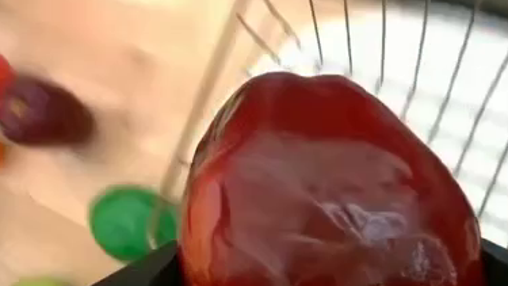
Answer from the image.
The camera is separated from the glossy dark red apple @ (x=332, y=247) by 7.6 cm.
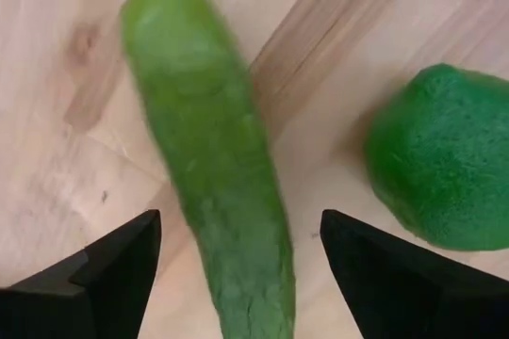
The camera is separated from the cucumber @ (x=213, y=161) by 8.1 cm.
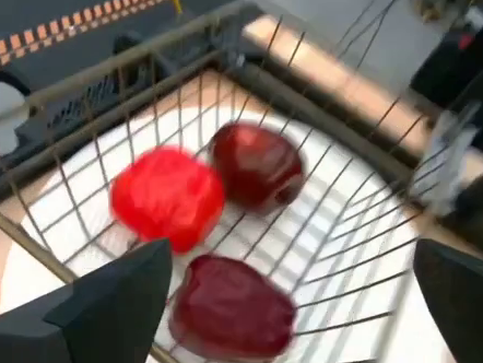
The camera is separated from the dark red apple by 27.4 cm.
